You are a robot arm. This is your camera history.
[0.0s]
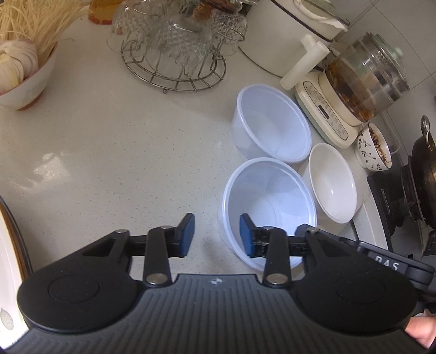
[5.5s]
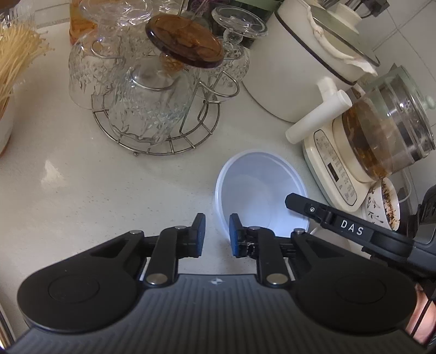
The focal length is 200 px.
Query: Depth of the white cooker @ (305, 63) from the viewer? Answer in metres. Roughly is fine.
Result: 0.22
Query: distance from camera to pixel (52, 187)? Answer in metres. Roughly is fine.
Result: 0.16
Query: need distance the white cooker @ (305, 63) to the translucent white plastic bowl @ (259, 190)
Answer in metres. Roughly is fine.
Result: 0.17
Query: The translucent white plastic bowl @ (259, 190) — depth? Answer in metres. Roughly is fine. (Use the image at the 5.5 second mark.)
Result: 0.23
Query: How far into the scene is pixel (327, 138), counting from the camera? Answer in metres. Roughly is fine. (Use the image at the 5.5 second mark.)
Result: 0.31
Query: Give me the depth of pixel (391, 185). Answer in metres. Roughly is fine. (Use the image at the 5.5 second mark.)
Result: 0.34
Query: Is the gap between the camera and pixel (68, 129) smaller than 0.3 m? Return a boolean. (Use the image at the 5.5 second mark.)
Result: True
